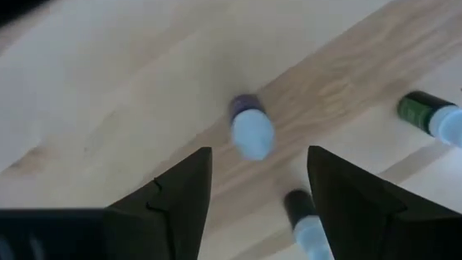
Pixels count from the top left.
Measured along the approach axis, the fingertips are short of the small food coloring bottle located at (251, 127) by 0.3 in.
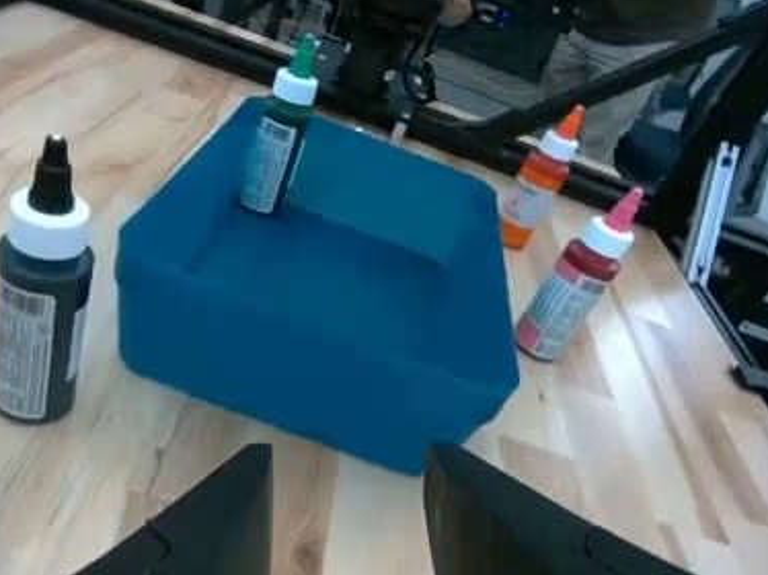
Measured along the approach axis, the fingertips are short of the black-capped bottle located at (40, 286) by 5.3 in.
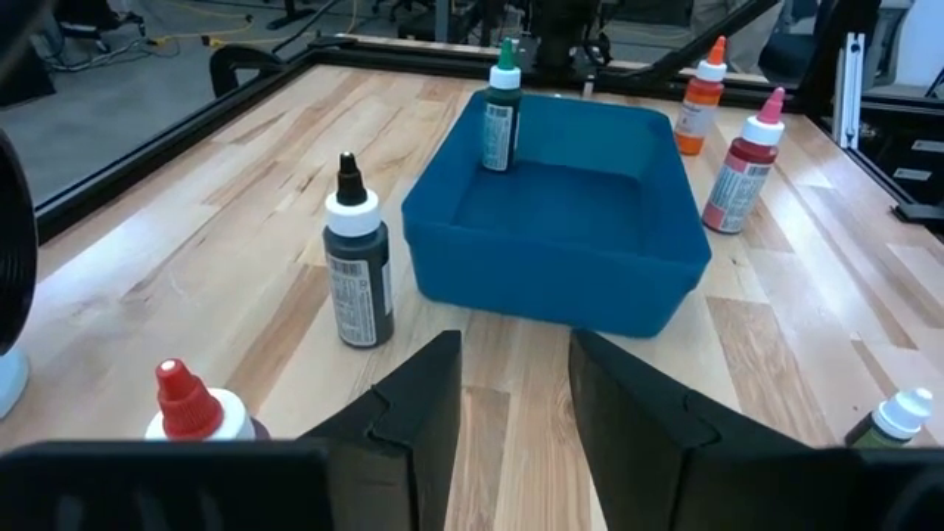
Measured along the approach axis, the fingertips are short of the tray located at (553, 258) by 6.5 in.
